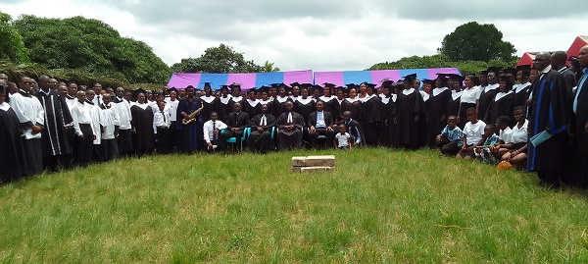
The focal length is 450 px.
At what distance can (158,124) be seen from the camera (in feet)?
37.4

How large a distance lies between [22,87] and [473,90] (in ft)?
28.5

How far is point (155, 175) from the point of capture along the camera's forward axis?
7570mm

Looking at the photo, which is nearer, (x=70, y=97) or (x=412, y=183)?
(x=412, y=183)

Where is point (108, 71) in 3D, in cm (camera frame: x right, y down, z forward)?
(-976, -319, 2367)

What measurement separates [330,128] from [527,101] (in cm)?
501

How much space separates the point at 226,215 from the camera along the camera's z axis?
4812mm

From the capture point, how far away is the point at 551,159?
19.4 feet

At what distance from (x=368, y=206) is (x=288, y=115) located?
261 inches

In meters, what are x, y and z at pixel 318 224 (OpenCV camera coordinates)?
(0.23, 0.89, 4.35)

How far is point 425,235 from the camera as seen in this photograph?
401 centimetres

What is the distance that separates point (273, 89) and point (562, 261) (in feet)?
31.5

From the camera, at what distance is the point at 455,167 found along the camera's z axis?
24.8 feet

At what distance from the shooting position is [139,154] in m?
11.3

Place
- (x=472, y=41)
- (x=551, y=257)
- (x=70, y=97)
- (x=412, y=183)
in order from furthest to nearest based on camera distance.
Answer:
(x=472, y=41)
(x=70, y=97)
(x=412, y=183)
(x=551, y=257)

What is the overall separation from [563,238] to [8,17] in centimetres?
2068

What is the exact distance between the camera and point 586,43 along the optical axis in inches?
539

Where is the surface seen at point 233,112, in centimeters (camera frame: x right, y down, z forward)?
(-157, -51, 1173)

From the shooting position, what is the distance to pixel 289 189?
602 cm

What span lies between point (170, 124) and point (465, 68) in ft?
73.8

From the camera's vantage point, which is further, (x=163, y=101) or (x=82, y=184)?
(x=163, y=101)

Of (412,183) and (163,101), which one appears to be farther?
(163,101)

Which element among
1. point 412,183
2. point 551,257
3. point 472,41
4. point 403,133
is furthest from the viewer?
point 472,41
